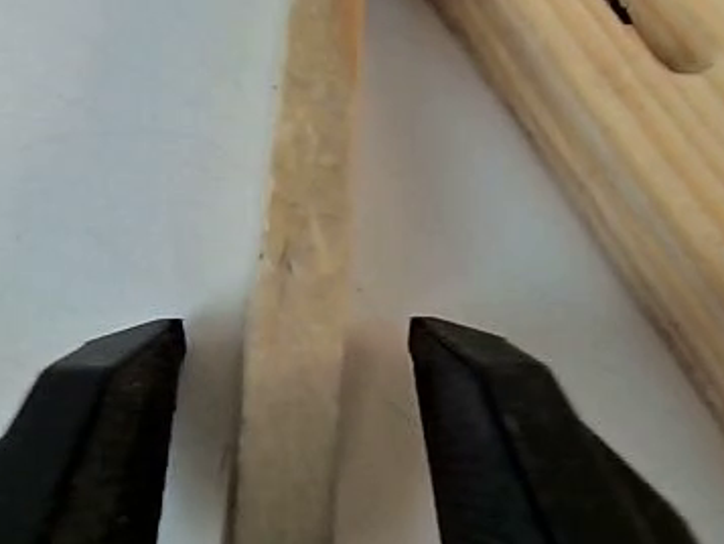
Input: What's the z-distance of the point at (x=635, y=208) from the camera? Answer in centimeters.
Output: Somewhere near 11.2 cm.
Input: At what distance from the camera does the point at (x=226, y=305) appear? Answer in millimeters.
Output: Looks like 107 mm.
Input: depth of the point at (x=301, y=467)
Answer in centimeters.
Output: The depth is 7.3 cm.
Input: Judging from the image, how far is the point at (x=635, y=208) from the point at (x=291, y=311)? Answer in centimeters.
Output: My estimate is 6.7 cm.
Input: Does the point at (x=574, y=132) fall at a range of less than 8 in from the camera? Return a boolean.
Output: true
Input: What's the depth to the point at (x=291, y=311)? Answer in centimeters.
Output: Estimated at 7.8 cm.
